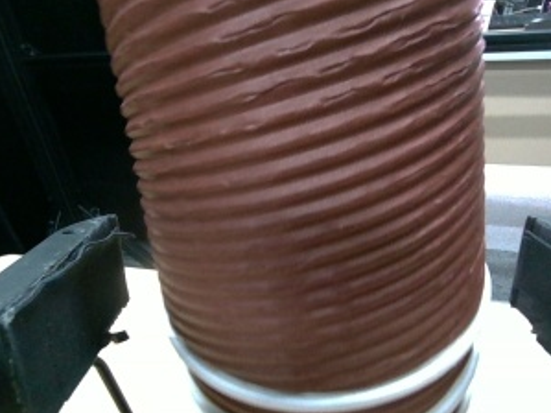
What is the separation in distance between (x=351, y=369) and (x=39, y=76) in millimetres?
1400

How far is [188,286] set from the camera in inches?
3.24

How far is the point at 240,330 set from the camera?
7.9 cm

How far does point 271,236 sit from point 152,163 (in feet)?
0.093

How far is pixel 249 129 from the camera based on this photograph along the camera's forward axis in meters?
0.065

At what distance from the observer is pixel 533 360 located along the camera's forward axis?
327 mm

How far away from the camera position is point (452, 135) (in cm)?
7.1

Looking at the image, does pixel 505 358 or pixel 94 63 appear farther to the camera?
pixel 94 63

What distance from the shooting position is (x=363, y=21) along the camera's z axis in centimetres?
6.0

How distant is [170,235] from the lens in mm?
80

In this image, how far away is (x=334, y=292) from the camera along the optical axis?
72 millimetres

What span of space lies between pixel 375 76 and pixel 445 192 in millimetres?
26

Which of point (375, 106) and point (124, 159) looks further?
point (124, 159)

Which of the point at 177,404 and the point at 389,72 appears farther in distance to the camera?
the point at 177,404

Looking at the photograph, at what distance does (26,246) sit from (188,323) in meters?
1.483

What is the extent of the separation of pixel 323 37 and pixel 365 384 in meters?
0.065

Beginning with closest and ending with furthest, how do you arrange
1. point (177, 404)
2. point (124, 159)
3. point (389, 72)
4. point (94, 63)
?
1. point (389, 72)
2. point (177, 404)
3. point (94, 63)
4. point (124, 159)

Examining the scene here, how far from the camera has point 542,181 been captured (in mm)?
1406

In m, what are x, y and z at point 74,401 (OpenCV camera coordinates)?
(-0.168, 0.163, 0.338)

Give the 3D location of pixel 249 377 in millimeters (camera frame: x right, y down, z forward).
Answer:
(-5, 35, 83)

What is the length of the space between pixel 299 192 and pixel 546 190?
1.664 m

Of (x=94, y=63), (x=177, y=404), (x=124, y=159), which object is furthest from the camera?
(x=124, y=159)

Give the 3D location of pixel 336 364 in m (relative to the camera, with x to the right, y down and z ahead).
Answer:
(0.012, 0.031, 0.077)
